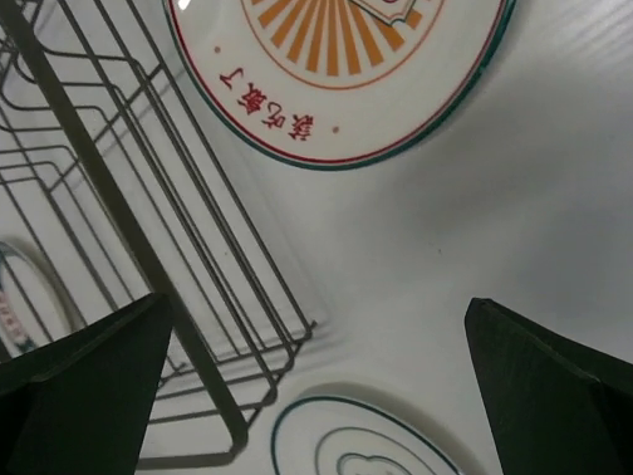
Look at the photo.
1. find the forward offset of the teal-rimmed plate at [356, 470] from the fingertips along the approach axis
I need it in mm. Digits only.
28
2. Robot self-check: advance 200 millimetres in gripper direction; still short of the rack at [112, 196]? (yes/no)
No.
3. Tell me if the tool tip is pointed at the rack at [112, 196] with no more than 40 millimetres of miss. (yes/no)
No.
4. Work out how far left or right the teal-rimmed plate at [356, 470] is from the claw. I need it in mm. Digits only. Positive means right.
+27
